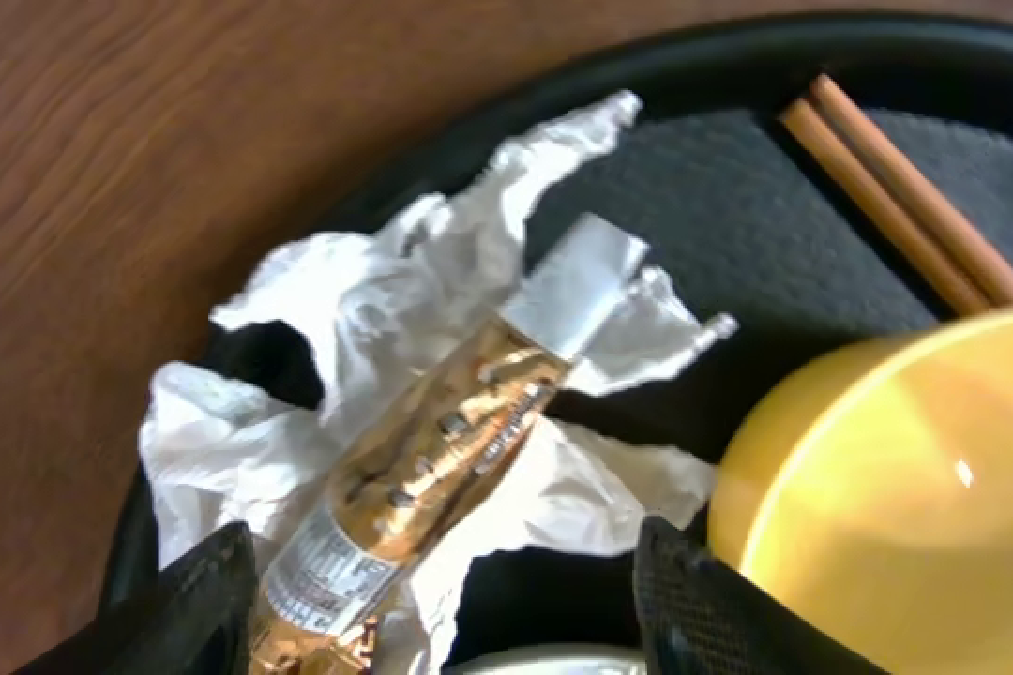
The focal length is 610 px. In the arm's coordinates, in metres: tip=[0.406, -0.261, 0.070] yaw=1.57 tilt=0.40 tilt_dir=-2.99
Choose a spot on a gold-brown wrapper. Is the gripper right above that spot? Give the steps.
Gold-brown wrapper: at (449, 405)
Going straight down, the gripper lands at: (455, 500)
Gap right in the image ~ -0.001 m
Gap up in the image ~ 0.019 m
Image right, in the arm's axes = (cos(yaw), sin(yaw)) = (cos(1.57), sin(1.57)) = (0.001, 1.000)
Image up, in the arm's axes = (-sin(yaw), cos(yaw)) = (-1.000, 0.001)
Move = gap right * image right + gap up * image up = -0.001 * (0.001, 1.000) + 0.019 * (-1.000, 0.001) = (-0.019, -0.001) m
Goal = tip + move = (0.406, -0.261) + (-0.019, -0.001) = (0.387, -0.262) m
Length of the move = sqrt((-0.019)**2 + (-0.001)**2) = 0.019 m
Lined up (within 0.02 m)? 0.019 < 0.02, so yes
